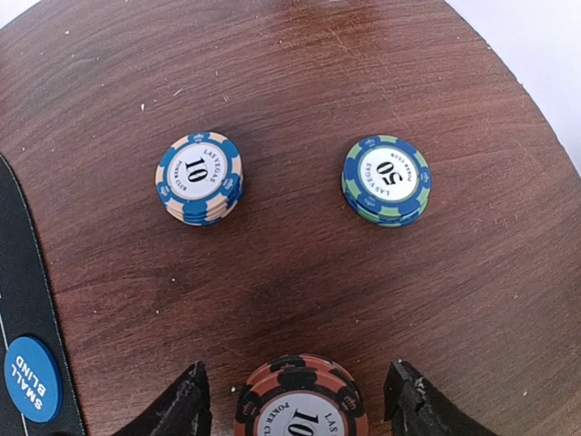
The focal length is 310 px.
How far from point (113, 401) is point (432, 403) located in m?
0.137

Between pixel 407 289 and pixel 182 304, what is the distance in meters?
0.099

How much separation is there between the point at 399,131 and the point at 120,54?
0.202 m

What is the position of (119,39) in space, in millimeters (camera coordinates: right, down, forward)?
(-140, -140, 190)

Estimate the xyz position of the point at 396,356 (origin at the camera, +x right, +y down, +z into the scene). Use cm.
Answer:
(4.3, 6.0, 11.7)

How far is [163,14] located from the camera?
0.197 metres

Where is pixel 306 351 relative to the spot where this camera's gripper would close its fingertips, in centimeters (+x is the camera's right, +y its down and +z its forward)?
(0.3, 0.2, 2.8)

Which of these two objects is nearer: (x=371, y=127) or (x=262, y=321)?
(x=262, y=321)

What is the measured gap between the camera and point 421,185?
127mm

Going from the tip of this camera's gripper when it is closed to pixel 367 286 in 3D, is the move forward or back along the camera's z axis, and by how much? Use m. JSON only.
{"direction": "forward", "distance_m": 0.036}

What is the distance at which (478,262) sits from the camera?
0.424ft

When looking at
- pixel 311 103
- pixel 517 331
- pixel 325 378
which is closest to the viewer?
pixel 325 378

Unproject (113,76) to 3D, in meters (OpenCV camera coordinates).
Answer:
(-0.127, -0.097, 0.175)

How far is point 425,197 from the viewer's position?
126 mm

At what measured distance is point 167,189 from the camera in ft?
0.413

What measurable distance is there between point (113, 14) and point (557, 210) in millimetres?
374

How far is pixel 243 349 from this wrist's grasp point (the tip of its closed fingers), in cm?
3.7

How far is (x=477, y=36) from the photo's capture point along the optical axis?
0.602ft

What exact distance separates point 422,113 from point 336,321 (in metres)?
0.120

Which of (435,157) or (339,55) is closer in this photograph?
(435,157)

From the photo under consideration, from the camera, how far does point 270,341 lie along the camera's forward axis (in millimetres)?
121

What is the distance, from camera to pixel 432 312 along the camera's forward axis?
4.84 inches

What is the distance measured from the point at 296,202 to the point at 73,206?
0.126 metres

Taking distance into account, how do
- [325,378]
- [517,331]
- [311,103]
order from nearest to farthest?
[325,378] < [517,331] < [311,103]

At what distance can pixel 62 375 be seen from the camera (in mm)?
111

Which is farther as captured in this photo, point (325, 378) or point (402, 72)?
point (402, 72)

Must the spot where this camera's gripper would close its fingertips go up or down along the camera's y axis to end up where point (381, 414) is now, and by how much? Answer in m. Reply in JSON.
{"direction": "down", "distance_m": 0.030}
